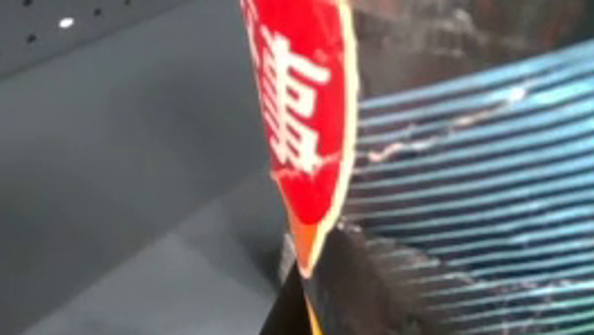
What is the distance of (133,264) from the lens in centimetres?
36.3

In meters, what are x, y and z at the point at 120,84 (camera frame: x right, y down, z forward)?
(-0.104, -0.049, 0.471)

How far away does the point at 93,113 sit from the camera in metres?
0.446

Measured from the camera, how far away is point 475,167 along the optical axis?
0.150 feet

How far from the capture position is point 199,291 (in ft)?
1.177

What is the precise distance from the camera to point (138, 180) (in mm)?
410

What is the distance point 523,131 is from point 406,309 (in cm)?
1.7

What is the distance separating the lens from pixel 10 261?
35.1 centimetres

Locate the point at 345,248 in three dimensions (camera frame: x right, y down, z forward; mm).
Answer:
(4, 6, 54)

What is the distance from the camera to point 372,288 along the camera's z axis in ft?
0.179

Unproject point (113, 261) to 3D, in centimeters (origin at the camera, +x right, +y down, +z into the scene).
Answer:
(-8.6, 4.6, 36.3)

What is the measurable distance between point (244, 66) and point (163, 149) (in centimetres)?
10.9

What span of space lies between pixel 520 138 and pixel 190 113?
430 mm

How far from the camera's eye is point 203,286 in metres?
0.360

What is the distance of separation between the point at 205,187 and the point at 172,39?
0.145 m

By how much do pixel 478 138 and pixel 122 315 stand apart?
0.314 metres

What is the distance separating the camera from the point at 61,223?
376 mm
